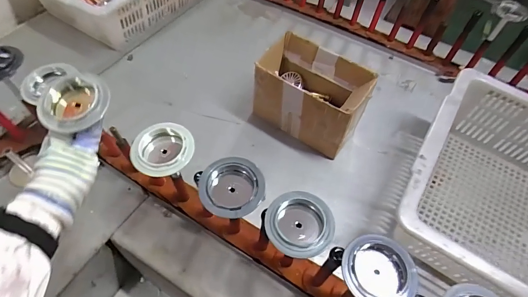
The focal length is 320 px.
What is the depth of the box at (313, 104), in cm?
65.8
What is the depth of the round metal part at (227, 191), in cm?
40.0
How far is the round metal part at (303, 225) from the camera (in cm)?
37.9
